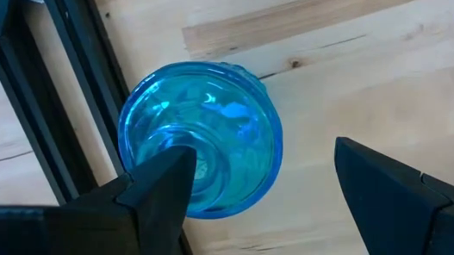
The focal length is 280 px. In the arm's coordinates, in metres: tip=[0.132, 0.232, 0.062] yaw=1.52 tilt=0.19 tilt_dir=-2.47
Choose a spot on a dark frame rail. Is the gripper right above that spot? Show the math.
Dark frame rail: at (85, 62)
Going straight down, the gripper lands at: (271, 139)
Error right in the picture ~ -0.124 m
Error up in the picture ~ 0.030 m
Picture right, in the arm's axes = (cos(yaw), sin(yaw)) = (cos(1.52), sin(1.52)) = (0.051, 0.999)
Picture up, in the arm's axes = (-sin(yaw), cos(yaw)) = (-0.999, 0.051)
Move = error right * picture right + error up * picture up = -0.124 * (0.051, 0.999) + 0.030 * (-0.999, 0.051) = (-0.036, -0.122) m
Goal = tip + move = (0.132, 0.232) + (-0.036, -0.122) = (0.096, 0.110) m
Distance to move = sqrt((-0.036)**2 + (-0.122)**2) = 0.127 m
Lined up (within 0.02 m)? 0.127 >= 0.02, so no
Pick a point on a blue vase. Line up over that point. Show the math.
Blue vase: at (201, 139)
Going straight down, the gripper lands at: (271, 139)
Error right in the picture ~ -0.027 m
Error up in the picture ~ 0.003 m
Picture right, in the arm's axes = (cos(yaw), sin(yaw)) = (cos(1.52), sin(1.52)) = (0.051, 0.999)
Picture up, in the arm's axes = (-sin(yaw), cos(yaw)) = (-0.999, 0.051)
Move = error right * picture right + error up * picture up = -0.027 * (0.051, 0.999) + 0.003 * (-0.999, 0.051) = (-0.004, -0.027) m
Goal = tip + move = (0.132, 0.232) + (-0.004, -0.027) = (0.128, 0.205) m
Distance to move = sqrt((-0.004)**2 + (-0.027)**2) = 0.027 m
Already lined up (within 0.02 m)? 0.027 >= 0.02, so no
